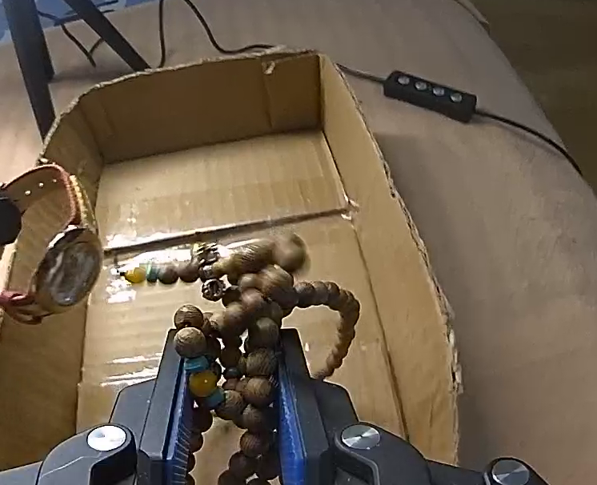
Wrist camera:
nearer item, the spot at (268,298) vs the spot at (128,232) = spot at (268,298)
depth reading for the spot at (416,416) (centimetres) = 19.7
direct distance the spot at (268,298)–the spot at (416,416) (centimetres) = 12.3
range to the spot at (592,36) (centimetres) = 99.5
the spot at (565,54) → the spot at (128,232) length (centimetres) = 106.4
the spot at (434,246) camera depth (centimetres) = 27.2
